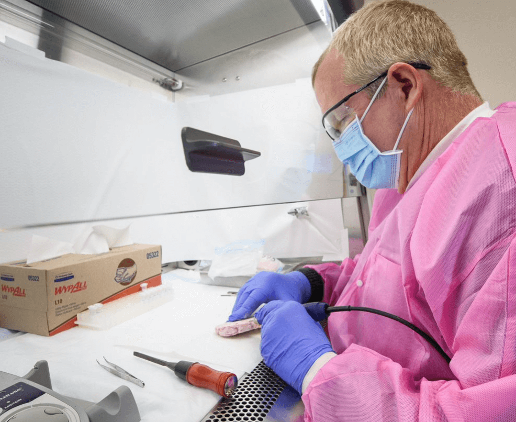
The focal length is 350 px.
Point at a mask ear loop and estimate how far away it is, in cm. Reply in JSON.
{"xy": [373, 98], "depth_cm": 45.6}
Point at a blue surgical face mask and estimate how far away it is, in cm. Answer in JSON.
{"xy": [369, 154], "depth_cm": 48.3}
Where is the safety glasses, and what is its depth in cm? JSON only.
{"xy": [346, 112], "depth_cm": 48.8}
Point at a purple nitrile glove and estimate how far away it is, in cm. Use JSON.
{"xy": [290, 340], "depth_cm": 40.7}
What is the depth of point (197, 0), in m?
0.499
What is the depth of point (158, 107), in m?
0.693
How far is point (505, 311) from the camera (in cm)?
28.1
